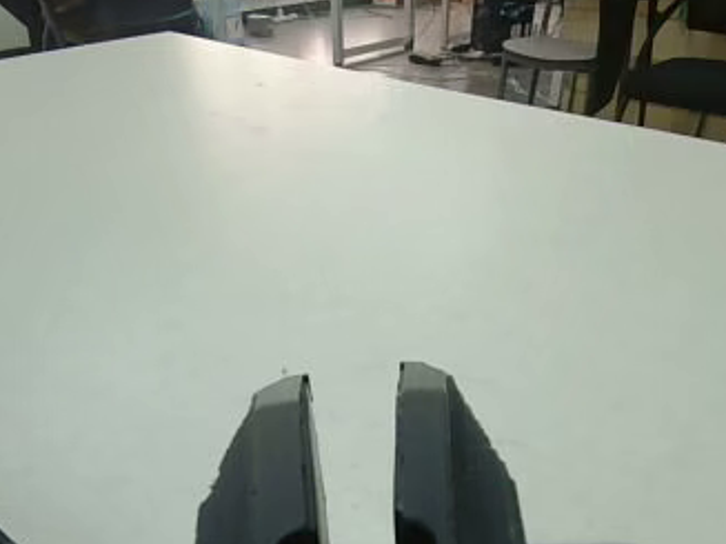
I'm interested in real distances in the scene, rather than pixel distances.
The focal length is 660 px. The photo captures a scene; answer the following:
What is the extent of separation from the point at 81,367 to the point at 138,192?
199 millimetres

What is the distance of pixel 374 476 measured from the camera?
0.210 metres

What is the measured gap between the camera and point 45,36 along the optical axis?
2.257 meters

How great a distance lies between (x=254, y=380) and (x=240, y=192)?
209 millimetres

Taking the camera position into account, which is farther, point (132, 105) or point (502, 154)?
point (132, 105)

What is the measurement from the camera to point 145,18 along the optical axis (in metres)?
2.397

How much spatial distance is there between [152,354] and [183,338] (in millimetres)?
16

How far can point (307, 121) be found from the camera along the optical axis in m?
0.588

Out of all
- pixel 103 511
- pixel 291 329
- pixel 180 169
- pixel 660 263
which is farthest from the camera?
pixel 180 169

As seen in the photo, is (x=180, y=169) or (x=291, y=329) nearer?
(x=291, y=329)

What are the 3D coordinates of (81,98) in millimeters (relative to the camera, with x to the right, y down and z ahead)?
(-258, -154, 654)

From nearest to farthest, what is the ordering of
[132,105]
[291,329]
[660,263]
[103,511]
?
1. [103,511]
2. [291,329]
3. [660,263]
4. [132,105]

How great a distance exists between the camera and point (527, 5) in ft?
11.668

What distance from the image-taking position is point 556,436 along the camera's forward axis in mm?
228

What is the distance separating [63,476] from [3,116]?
1.576ft

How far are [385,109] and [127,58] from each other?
35.5 centimetres

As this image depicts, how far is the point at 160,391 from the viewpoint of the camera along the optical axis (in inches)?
9.91

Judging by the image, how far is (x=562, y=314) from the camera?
0.305 meters

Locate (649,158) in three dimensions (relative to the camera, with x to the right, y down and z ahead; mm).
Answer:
(204, -79, 493)

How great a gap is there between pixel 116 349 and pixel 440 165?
0.281 m

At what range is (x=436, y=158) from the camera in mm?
500

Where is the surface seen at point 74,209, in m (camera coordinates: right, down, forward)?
(-0.174, -0.036, 0.418)

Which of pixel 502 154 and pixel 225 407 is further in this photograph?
pixel 502 154
